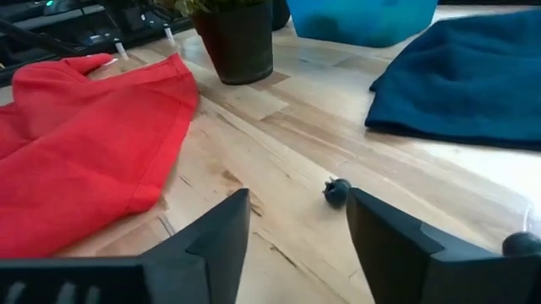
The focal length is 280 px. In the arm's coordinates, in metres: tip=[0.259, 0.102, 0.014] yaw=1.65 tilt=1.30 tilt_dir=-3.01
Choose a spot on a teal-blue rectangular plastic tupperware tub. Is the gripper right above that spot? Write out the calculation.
Teal-blue rectangular plastic tupperware tub: at (374, 24)
Going straight down, the gripper lands at: (312, 249)
Offset right in the picture ≈ 0.104 m
Offset up in the picture ≈ 0.266 m
Picture right, in the arm's axes = (cos(yaw), sin(yaw)) = (cos(1.65), sin(1.65)) = (-0.079, 0.997)
Picture up, in the arm's axes = (-sin(yaw), cos(yaw)) = (-0.997, -0.079)
Move = offset right × picture right + offset up × picture up = 0.104 × (-0.079, 0.997) + 0.266 × (-0.997, -0.079) = (-0.273, 0.083) m
Goal = tip + move = (0.259, 0.102) + (-0.273, 0.083) = (-0.014, 0.185) m
Length of the move = √((-0.273)² + 0.083²) = 0.285 m
Lined up (within 0.02 m)? 0.285 ≥ 0.02, so no
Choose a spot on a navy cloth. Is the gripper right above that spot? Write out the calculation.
Navy cloth: at (457, 88)
Going straight down, the gripper lands at: (312, 249)
Offset right in the picture ≈ 0.126 m
Offset up in the picture ≈ 0.120 m
Picture right, in the arm's axes = (cos(yaw), sin(yaw)) = (cos(1.65), sin(1.65)) = (-0.079, 0.997)
Picture up, in the arm's axes = (-sin(yaw), cos(yaw)) = (-0.997, -0.079)
Move = offset right × picture right + offset up × picture up = 0.126 × (-0.079, 0.997) + 0.120 × (-0.997, -0.079) = (-0.130, 0.116) m
Goal = tip + move = (0.259, 0.102) + (-0.130, 0.116) = (0.129, 0.218) m
Length of the move = √((-0.130)² + 0.116²) = 0.174 m
Lined up (within 0.02 m)? 0.174 ≥ 0.02, so no
